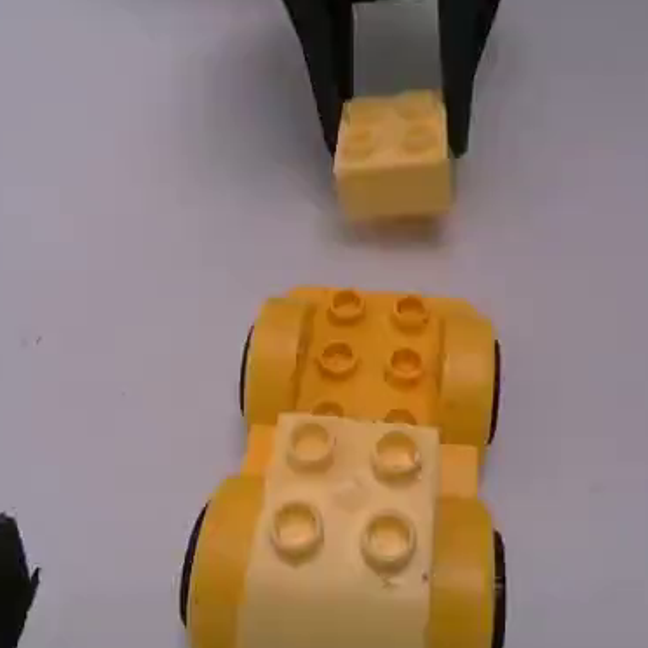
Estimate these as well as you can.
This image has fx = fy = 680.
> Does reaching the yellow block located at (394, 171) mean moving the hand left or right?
Right, no doubt.
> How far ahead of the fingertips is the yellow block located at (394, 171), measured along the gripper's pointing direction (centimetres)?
About 11.9 centimetres, forward only.
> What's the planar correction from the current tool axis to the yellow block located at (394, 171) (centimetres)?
It's 1.1 centimetres right and 2.2 centimetres up.
